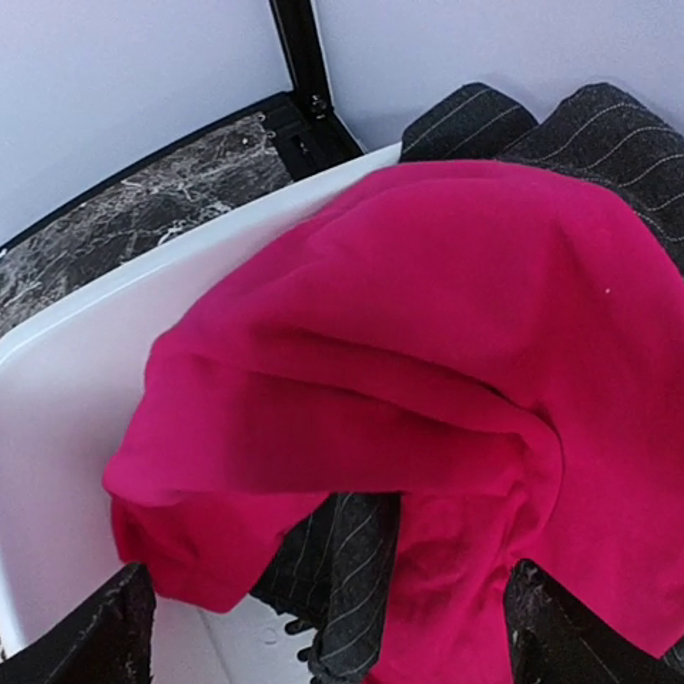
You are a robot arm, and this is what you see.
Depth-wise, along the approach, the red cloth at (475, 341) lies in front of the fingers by 6.6 cm.
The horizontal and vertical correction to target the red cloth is 4.4 cm to the right and 2.7 cm up.
